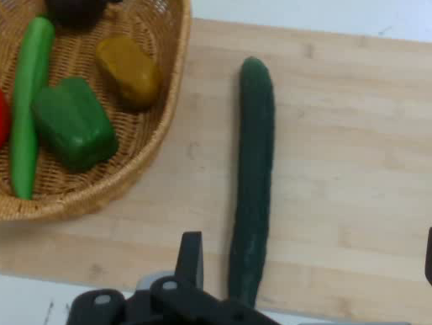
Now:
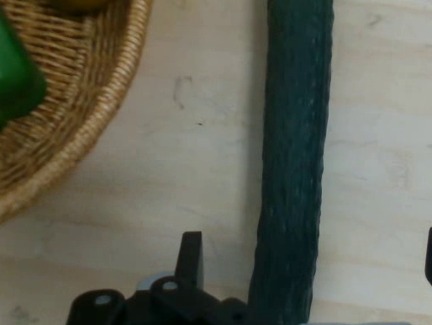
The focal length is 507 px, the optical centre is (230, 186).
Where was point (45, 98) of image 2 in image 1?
[116, 153]
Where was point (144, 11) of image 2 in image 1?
[175, 99]
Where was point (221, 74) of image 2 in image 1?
[215, 141]
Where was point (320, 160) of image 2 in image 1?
[269, 178]
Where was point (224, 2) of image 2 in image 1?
[216, 105]
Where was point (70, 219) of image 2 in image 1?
[127, 217]
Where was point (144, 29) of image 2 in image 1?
[175, 108]
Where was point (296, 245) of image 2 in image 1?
[256, 219]
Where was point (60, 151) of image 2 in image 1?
[132, 161]
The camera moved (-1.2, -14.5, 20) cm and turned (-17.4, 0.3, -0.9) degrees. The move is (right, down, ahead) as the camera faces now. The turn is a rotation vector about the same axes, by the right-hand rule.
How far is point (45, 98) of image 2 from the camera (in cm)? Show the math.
Same point in image 1: (116, 153)
Lens distortion: small
Without the rotation = (116, 153) rotated by (17.4, -0.3, 0.9) degrees = (107, -12)
Shift in y = -12 - 98 = -110 px
Pixels from centre = -12 - 186 = -198 px
Depth = (focal length * move down - pixels from centre * move ahead) / shift = (507 * (-14.5) - (-198) * 20) / (-110) = (-7351.5 - (-3960)) / (-110) = -3391.5 / (-110) = 30.8 cm
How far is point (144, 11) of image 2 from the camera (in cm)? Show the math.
Same point in image 1: (175, 99)
Lens distortion: small
Without the rotation = (175, 99) rotated by (17.4, -0.3, 0.9) degrees = (169, -75)
Shift in y = -75 - 11 = -86 px
Pixels from centre = -75 - 186 = -261 px
Depth = (focal length * move down - pixels from centre * move ahead) / shift = (507 * (-14.5) - (-261) * 20) / (-86) = (-7351.5 - (-5220)) / (-86) = -2131.5 / (-86) = 24.8 cm
